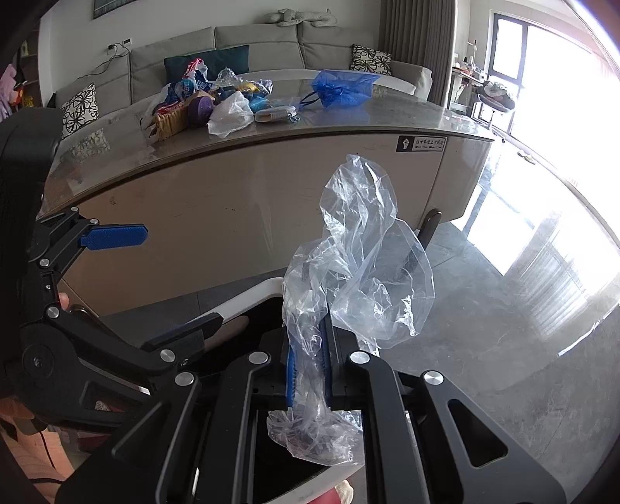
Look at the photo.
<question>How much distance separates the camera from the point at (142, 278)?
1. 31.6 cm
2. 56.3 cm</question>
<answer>1.</answer>
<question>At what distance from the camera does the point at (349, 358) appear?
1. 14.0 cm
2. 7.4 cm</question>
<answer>2.</answer>
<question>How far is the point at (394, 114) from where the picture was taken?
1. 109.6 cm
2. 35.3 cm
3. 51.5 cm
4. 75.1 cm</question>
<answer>2.</answer>
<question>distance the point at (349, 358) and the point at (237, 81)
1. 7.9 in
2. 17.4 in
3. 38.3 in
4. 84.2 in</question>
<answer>2.</answer>
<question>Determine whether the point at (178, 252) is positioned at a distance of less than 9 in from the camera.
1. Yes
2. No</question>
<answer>2.</answer>
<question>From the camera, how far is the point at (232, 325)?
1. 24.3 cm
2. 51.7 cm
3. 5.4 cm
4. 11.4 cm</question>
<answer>1.</answer>
